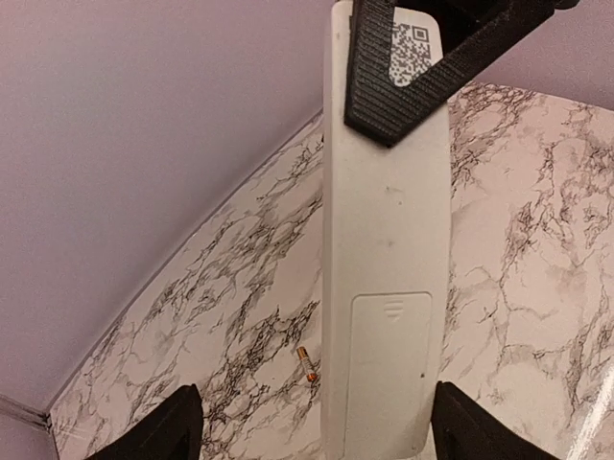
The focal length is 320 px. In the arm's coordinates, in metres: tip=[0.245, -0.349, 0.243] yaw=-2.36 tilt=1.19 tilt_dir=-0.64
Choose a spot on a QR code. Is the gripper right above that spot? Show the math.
QR code: at (410, 57)
Where the gripper would land: (316, 404)
Error right in the picture ≈ 0.054 m
Error up in the picture ≈ 0.061 m
Picture right, in the arm's axes = (cos(yaw), sin(yaw)) = (cos(-2.36), sin(-2.36)) = (-0.710, -0.704)
Picture up, in the arm's axes = (-sin(yaw), cos(yaw)) = (0.704, -0.710)
Move = error right × picture right + error up × picture up = 0.054 × (-0.710, -0.704) + 0.061 × (0.704, -0.710) = (0.005, -0.081) m
New position = tip + move = (0.245, -0.349) + (0.005, -0.081) = (0.250, -0.430) m
Distance to move = √(0.005² + (-0.081)²) = 0.081 m
Lined up (within 0.02 m)? 0.081 ≥ 0.02, so no
